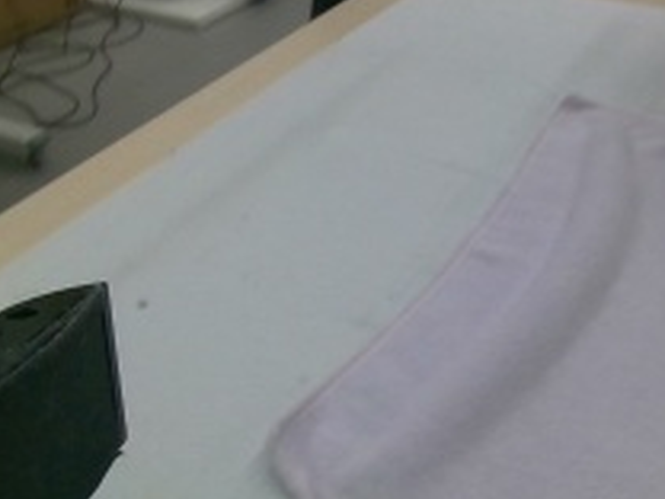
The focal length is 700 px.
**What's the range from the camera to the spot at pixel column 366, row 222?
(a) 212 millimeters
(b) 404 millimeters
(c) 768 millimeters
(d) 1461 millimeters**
(b) 404 millimeters

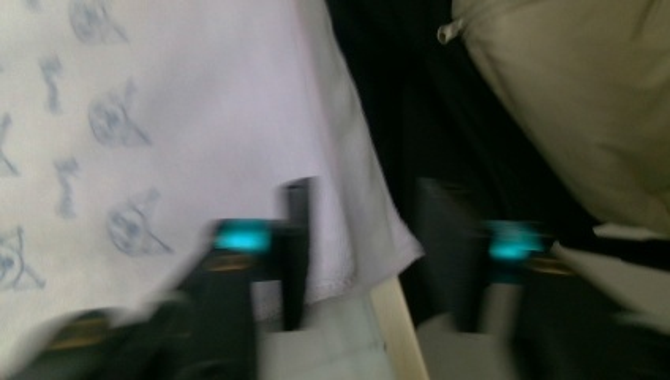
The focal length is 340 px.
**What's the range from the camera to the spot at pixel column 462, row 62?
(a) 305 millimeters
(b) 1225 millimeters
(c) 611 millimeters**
(a) 305 millimeters

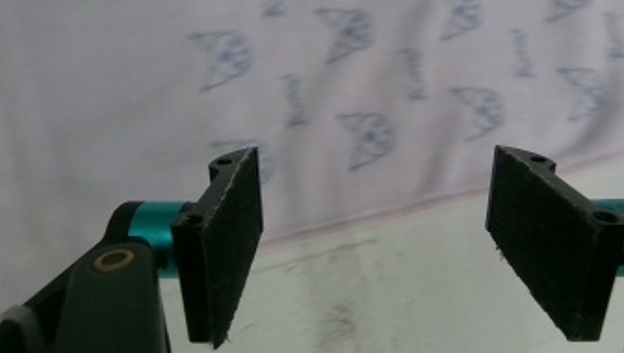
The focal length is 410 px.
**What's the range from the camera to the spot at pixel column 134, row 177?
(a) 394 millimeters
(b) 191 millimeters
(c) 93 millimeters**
(b) 191 millimeters

